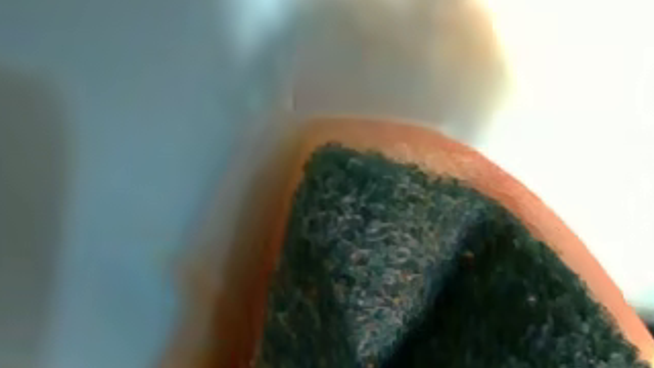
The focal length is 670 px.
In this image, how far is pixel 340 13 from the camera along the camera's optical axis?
3.42 inches

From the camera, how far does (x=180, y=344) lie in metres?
0.096

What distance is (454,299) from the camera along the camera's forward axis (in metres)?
0.082

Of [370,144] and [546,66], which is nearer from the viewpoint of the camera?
[370,144]

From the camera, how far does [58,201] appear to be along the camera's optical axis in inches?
2.96

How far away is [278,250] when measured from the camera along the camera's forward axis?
0.079 metres

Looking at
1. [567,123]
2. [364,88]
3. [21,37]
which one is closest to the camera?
[21,37]

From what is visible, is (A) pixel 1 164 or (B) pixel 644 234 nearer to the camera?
(A) pixel 1 164

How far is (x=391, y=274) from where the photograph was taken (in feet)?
0.255

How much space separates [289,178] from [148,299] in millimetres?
25

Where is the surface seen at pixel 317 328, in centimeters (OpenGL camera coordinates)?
(-0.1, -1.7, -7.6)

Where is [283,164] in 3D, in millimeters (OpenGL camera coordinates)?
(-6, 2, -86)

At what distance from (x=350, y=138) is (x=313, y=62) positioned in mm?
12

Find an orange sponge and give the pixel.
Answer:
(450, 330)

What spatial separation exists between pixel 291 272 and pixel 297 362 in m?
0.010

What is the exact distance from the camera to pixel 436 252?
80 millimetres

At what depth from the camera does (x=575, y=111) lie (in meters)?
0.116
